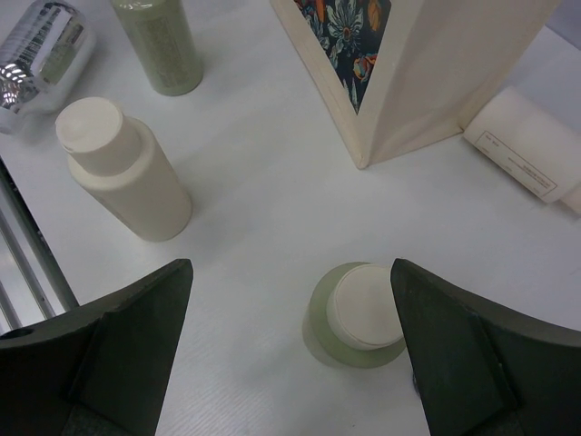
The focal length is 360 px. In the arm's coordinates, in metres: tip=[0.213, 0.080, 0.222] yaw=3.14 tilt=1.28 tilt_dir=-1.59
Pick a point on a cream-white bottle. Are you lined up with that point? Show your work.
Cream-white bottle: at (118, 161)
Going straight down, the gripper lands at: (283, 328)
Offset right in the image: about -0.122 m
Offset up in the image: about 0.102 m
Image right, in the arm's axes = (cos(yaw), sin(yaw)) = (cos(3.14), sin(3.14)) = (-1.000, 0.002)
Image up, in the arm's axes = (-sin(yaw), cos(yaw)) = (-0.002, -1.000)
Move = offset right * image right + offset up * image up = -0.122 * (-1.000, 0.002) + 0.102 * (-0.002, -1.000) = (0.122, -0.102) m
New position = tip + move = (0.213, 0.080) + (0.122, -0.102) = (0.335, -0.022) m
Distance to move = sqrt(0.122^2 + (-0.102)^2) = 0.159 m
Lined up (within 0.02 m)? 0.159 >= 0.02, so no
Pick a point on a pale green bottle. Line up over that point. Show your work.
Pale green bottle: at (156, 26)
Going straight down, the gripper lands at: (283, 328)
Offset right in the image: about -0.133 m
Offset up in the image: about 0.285 m
Image right, in the arm's axes = (cos(yaw), sin(yaw)) = (cos(3.14), sin(3.14)) = (-1.000, 0.002)
Image up, in the arm's axes = (-sin(yaw), cos(yaw)) = (-0.002, -1.000)
Move = offset right * image right + offset up * image up = -0.133 * (-1.000, 0.002) + 0.285 * (-0.002, -1.000) = (0.132, -0.285) m
New position = tip + move = (0.213, 0.080) + (0.132, -0.285) = (0.345, -0.205) m
Distance to move = sqrt(0.132^2 + (-0.285)^2) = 0.314 m
Lined up already (within 0.02 m)? 0.314 >= 0.02, so no
